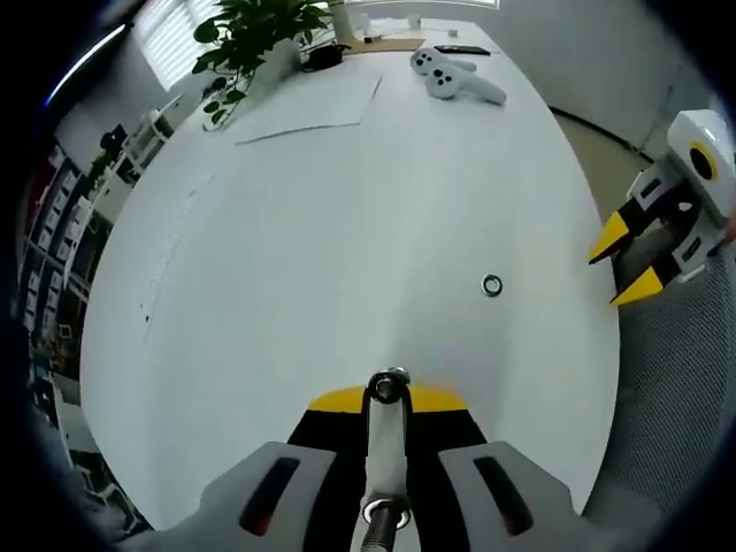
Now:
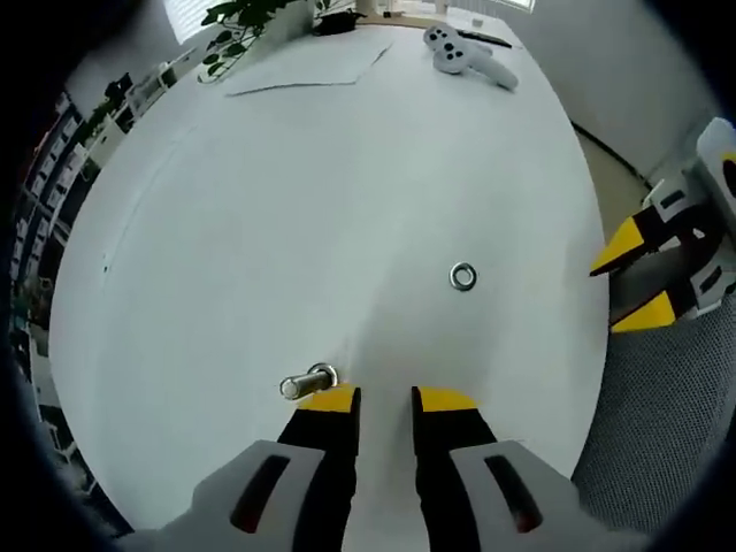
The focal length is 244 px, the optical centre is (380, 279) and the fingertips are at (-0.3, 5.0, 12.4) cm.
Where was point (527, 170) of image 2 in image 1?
[526, 182]
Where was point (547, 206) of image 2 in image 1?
[547, 209]
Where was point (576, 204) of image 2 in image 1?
[571, 199]
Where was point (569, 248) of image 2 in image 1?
[571, 240]
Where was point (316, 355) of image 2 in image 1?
[366, 370]
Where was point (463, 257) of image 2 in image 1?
[487, 269]
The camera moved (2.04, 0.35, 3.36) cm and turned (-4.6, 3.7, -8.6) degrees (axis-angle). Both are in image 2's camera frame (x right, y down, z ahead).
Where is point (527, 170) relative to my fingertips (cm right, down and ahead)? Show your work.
In image 1: (526, 182)
Lens distortion: too large to triangulate
Estimated depth ~ 19.3 cm
Right of the camera ~ 14.6 cm
Down from the camera ~ -10.8 cm
Offset = (right, down, depth) - fingertips = (14.6, -10.8, 19.3) - (-0.3, 5.0, 12.4) = (14.9, -15.8, 6.9) cm
Between the fingers? no
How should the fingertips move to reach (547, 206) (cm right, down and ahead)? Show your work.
In image 1: (547, 209)
Lens distortion: too large to triangulate
Estimated depth ~ 17.9 cm
Right of the camera ~ 15.5 cm
Down from the camera ~ -6.8 cm
Offset = (right, down, depth) - fingertips = (15.5, -6.8, 17.9) - (-0.3, 5.0, 12.4) = (15.8, -11.8, 5.5) cm
Between the fingers? no
